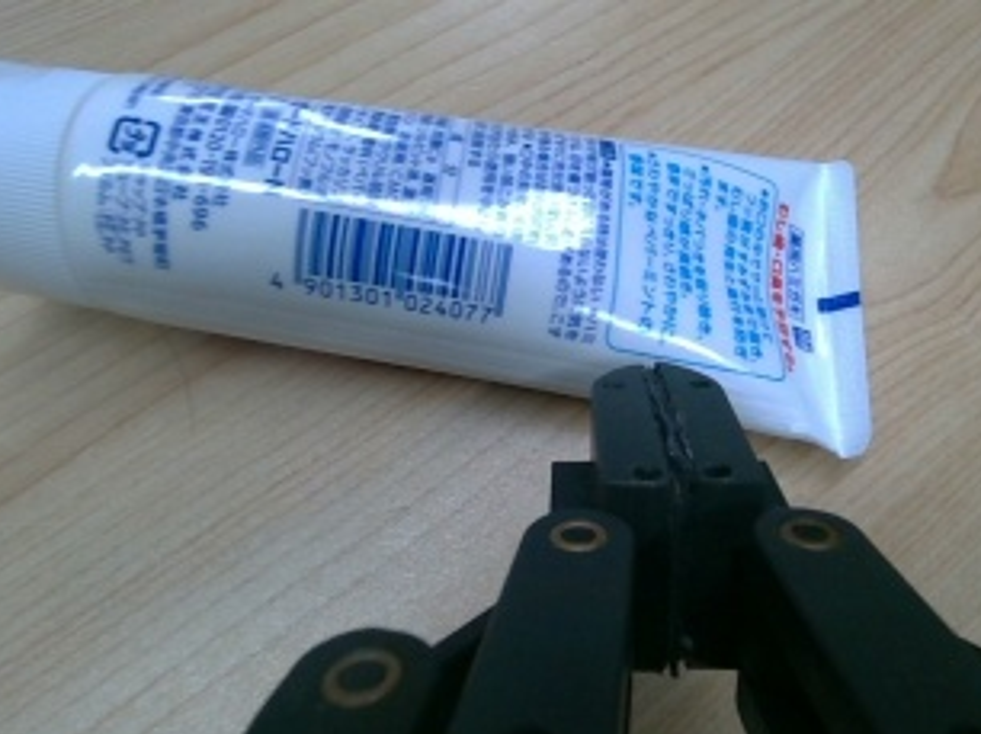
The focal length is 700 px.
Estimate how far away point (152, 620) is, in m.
0.113
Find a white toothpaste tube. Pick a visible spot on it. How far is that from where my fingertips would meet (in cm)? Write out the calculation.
Where the fingertips would meet: at (636, 431), depth: about 11.4 cm
White toothpaste tube: at (517, 254), depth: about 11.0 cm
Ahead = object depth - fingertip depth = 11.0 - 11.4 = -0.4 cm
Right of the fingertips: about -1.9 cm
Down from the fingertips: about -2.8 cm
Distance = sqrt(ahead^2 + right^2 + down^2) = sqrt((-0.4)^2 + (-1.9)^2 + (-2.8)^2) = 3.4 cm
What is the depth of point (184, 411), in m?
0.125
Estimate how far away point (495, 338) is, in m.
0.111
